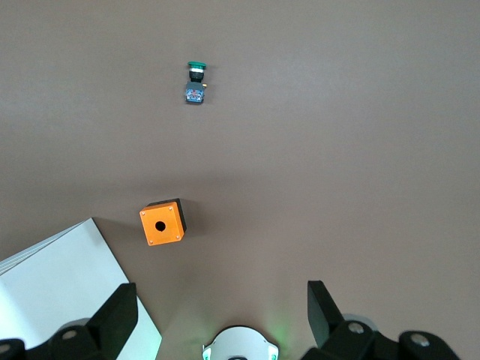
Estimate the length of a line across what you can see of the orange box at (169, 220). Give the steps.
Physical span ≈ 8.8 cm
Edges: (143, 227), (184, 217)
Apparent span = sqrt((184 - 143)^2 + (227 - 217)^2) = 42 px
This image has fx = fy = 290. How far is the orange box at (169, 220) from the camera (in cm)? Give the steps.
Distance = focal length * physical span / apparent span = 290 * 8.8 / 42 = 60.8 cm
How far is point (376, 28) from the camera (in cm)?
57.8
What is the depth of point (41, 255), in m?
0.484
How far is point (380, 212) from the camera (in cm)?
65.8
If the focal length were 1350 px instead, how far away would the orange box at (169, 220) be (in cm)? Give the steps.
Distance = focal length * physical span / apparent span = 1350 * 8.8 / 42 = 282.9 cm
